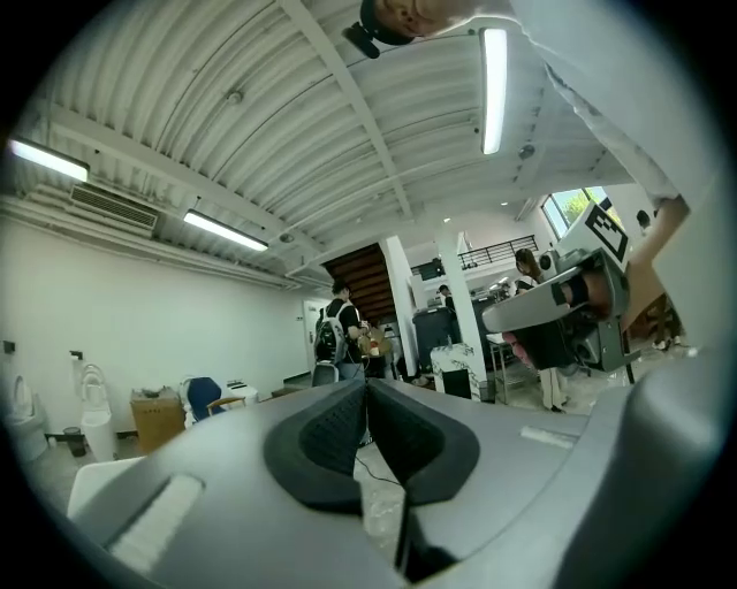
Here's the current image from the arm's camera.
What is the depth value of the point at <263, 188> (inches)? 64.2 in.
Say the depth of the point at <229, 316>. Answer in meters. 2.630 m.
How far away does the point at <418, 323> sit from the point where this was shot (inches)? 97.6 in.
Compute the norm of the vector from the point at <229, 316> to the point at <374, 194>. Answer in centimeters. 315.0 cm.
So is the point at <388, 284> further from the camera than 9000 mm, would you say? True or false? False.
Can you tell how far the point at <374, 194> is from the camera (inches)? 84.0 in.
